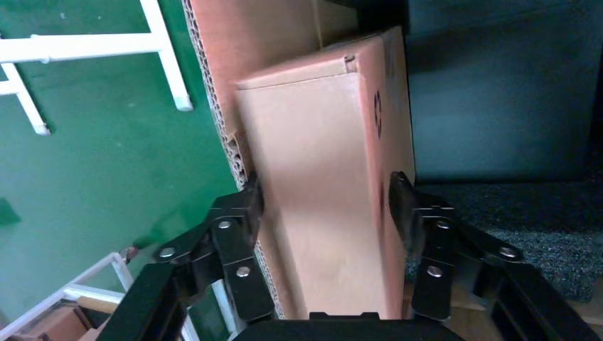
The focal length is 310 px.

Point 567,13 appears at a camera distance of 26 cm.
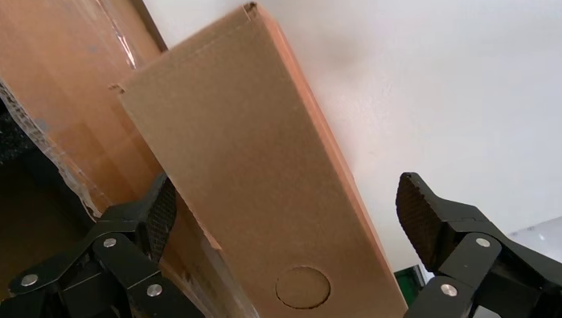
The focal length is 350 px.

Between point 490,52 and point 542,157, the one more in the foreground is point 490,52.
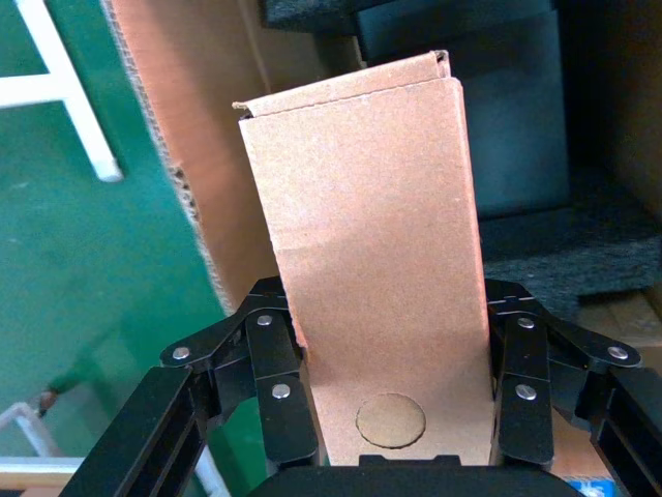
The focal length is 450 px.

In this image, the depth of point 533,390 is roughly 10 cm.
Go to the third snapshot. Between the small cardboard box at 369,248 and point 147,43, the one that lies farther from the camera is point 147,43.
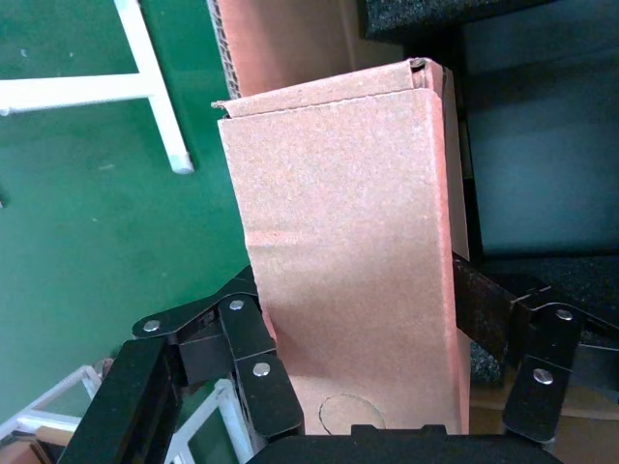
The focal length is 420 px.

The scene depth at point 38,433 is 147 cm.
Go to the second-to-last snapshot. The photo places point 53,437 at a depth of 187 cm.
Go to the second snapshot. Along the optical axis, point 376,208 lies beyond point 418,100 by 6 cm.
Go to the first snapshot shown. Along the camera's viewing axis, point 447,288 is 9 cm out.
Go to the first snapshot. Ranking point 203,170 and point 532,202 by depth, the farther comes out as point 203,170.
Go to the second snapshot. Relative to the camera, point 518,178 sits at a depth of 41 cm.
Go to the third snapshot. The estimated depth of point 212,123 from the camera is 26 cm.
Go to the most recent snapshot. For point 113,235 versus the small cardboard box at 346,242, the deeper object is point 113,235.
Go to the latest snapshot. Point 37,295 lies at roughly 210 cm from the camera.
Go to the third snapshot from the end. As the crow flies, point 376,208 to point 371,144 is 8 cm.
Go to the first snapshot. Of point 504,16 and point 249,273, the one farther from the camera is point 504,16.
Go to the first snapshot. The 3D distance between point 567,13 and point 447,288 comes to 29 cm.
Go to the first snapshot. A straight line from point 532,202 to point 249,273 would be 32 cm long.
